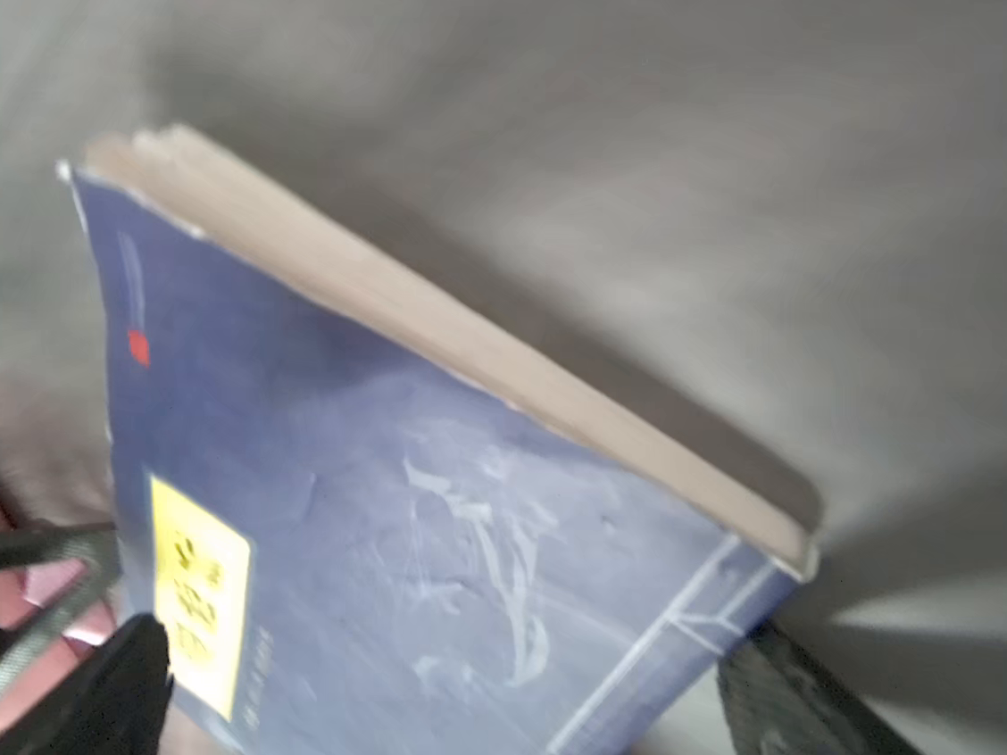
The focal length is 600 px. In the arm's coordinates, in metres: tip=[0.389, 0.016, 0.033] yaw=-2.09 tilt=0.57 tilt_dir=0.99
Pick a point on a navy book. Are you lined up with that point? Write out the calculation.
Navy book: pixel (444, 571)
Going straight down, the gripper lands at: (516, 612)
Offset right in the image ≈ -0.014 m
Offset up in the image ≈ 0.001 m
Image right, in the arm's axes = (cos(yaw), sin(yaw)) = (cos(-2.09), sin(-2.09)) = (-0.496, -0.868)
Image up, in the arm's axes = (-sin(yaw), cos(yaw)) = (0.868, -0.496)
Move = offset right × image right + offset up × image up = -0.014 × (-0.496, -0.868) + 0.001 × (0.868, -0.496) = (0.008, 0.012) m
Target = tip + move = (0.389, 0.016) + (0.008, 0.012) = (0.397, 0.028) m
Distance to move = √(0.008² + 0.012²) = 0.014 m
Lined up (within 0.02 m)? 0.014 < 0.02, so yes
